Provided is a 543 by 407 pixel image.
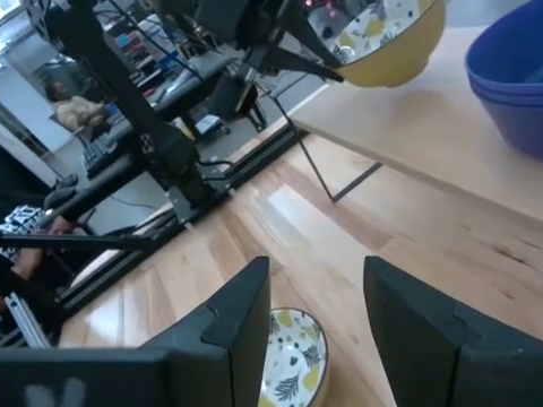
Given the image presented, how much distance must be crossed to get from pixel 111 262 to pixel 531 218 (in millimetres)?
742

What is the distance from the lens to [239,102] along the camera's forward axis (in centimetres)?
36.5

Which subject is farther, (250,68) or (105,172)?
(105,172)

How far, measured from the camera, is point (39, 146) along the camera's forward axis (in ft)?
13.306

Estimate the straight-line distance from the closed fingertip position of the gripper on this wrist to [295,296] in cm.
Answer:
34.5

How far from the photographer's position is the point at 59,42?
1.762 feet

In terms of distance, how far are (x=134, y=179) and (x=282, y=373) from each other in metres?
0.994

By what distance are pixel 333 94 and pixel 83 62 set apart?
0.385 metres

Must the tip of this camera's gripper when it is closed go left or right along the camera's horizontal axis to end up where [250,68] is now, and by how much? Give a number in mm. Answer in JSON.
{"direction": "left", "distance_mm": 33}

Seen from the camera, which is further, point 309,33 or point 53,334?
point 53,334

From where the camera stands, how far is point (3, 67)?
374.5 centimetres

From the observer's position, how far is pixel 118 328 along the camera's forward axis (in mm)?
600

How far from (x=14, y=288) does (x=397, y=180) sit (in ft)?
2.218

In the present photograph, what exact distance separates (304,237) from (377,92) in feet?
0.723

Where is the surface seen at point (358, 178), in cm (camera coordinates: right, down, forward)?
(13.2, -3.8, 55.5)

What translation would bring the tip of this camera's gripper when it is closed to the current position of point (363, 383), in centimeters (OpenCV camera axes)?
(6.7, 13.8, 20.7)

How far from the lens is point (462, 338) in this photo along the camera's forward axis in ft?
0.195

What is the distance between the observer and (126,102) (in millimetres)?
606

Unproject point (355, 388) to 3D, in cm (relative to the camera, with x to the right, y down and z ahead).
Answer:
(7.4, 16.1, 31.6)

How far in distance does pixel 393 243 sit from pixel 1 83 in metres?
4.594

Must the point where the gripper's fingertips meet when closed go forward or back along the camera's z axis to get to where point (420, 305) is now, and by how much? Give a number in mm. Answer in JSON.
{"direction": "back", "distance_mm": 36}

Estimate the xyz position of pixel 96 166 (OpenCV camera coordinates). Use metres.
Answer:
(-0.574, -0.121, 1.225)

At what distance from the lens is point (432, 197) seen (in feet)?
1.436

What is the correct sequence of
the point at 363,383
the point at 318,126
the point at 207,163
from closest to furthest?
1. the point at 363,383
2. the point at 318,126
3. the point at 207,163

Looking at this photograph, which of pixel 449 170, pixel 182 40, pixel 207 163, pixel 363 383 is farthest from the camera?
pixel 182 40

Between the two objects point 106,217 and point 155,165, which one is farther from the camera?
point 106,217

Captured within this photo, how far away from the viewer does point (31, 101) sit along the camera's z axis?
12.856 feet
